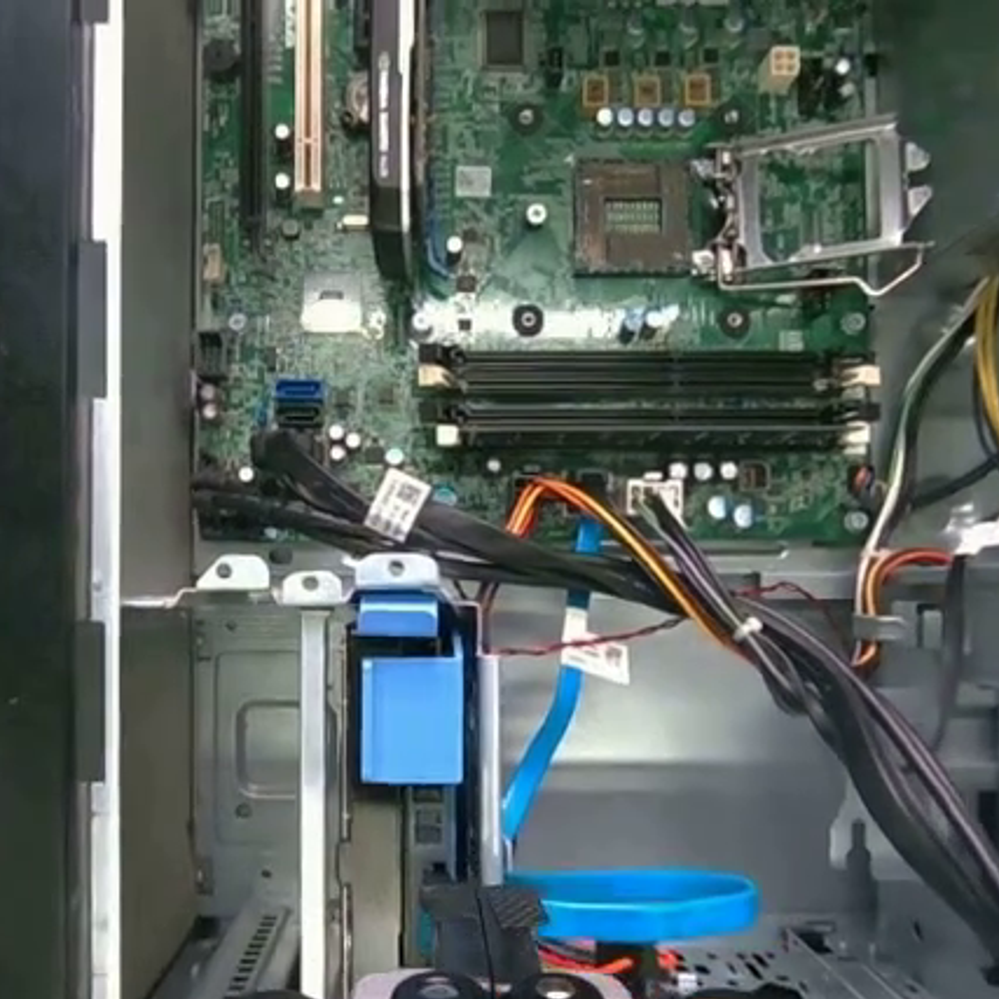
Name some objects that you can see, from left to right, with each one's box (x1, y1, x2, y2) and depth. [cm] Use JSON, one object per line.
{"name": "green motherboard", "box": [197, 0, 870, 545], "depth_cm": 33.4}
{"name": "silver metal bracket", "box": [197, 554, 271, 594], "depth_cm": 19.5}
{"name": "black RAM slot", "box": [239, 0, 269, 246], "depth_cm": 33.7}
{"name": "silver metal bracket", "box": [276, 571, 346, 608], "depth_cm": 19.6}
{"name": "silver metal bracket", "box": [356, 552, 442, 592], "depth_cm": 19.5}
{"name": "blue plastic latch", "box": [358, 592, 466, 786], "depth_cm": 19.5}
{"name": "black RAM slot", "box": [423, 349, 835, 398], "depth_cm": 32.9}
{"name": "black RAM slot", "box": [449, 402, 852, 452], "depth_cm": 32.4}
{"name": "blue flat cable", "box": [503, 519, 601, 845], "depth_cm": 28.2}
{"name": "silver metal bracket", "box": [697, 115, 931, 299], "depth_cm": 33.7}

